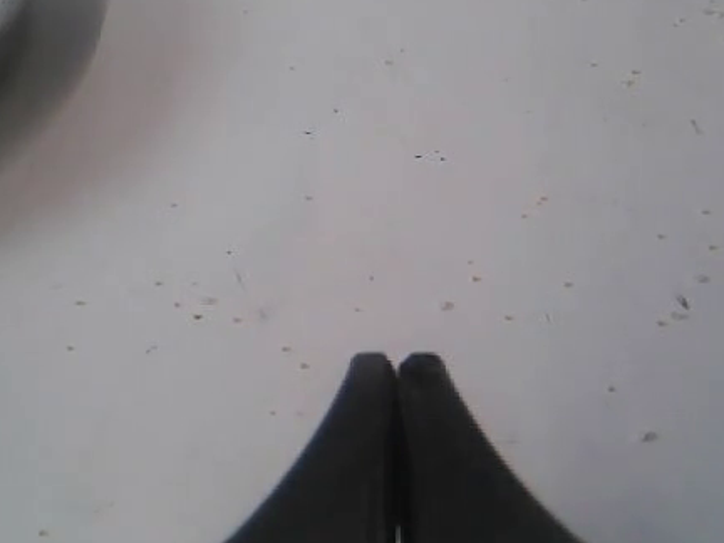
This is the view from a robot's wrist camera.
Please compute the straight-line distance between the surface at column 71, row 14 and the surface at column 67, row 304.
17.0 centimeters.
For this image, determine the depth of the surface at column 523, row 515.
7.8 centimeters.
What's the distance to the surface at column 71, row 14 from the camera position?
38.4 centimeters.
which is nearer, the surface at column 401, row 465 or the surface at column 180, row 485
The surface at column 401, row 465.
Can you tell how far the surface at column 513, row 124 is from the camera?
31.0 centimeters.
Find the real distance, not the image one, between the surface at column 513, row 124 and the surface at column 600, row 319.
9.0 centimeters.
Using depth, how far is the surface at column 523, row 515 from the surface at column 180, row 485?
18.0 centimeters.
